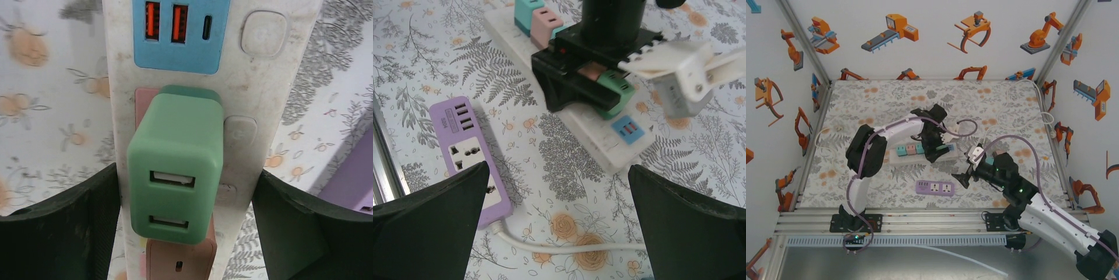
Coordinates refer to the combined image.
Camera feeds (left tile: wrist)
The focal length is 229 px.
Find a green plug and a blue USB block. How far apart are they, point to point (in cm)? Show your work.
Green plug: at (175, 169), depth ≈ 5.9 cm
Blue USB block: at (180, 35), depth ≈ 8.5 cm
Gap in the image plane ≈ 4.7 cm
Depth gap = 8.5 - 5.9 = 2.6 cm
Total distance = √(gap in the image plane² + depth gap²) = √(4.7² + 2.6²) = 5.4 cm
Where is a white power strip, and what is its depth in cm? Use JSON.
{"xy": [274, 87], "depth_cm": 9.3}
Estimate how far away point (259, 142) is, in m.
0.108
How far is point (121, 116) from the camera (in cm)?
10.4
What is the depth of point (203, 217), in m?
0.069
